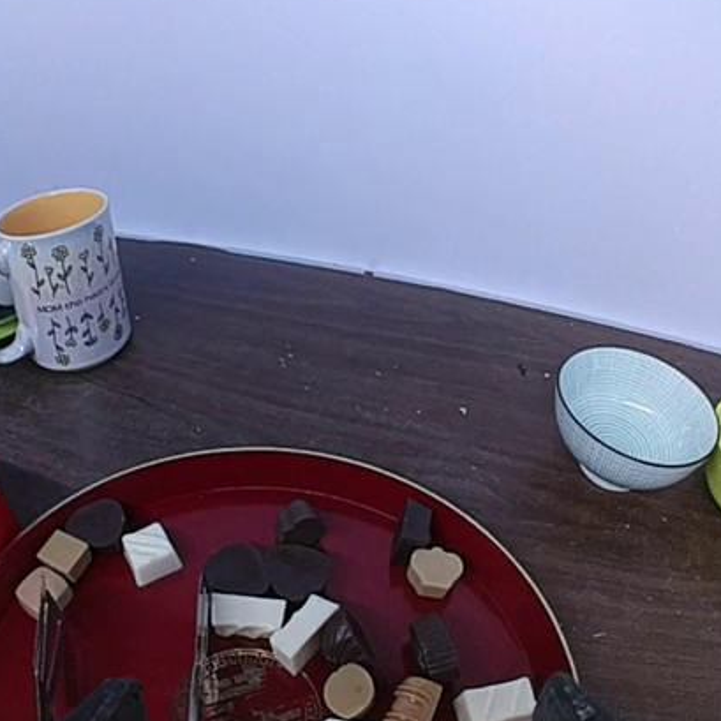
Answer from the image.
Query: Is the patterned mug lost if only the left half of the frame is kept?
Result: no
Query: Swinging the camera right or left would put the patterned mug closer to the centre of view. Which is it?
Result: left
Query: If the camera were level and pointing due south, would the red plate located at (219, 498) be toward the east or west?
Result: east
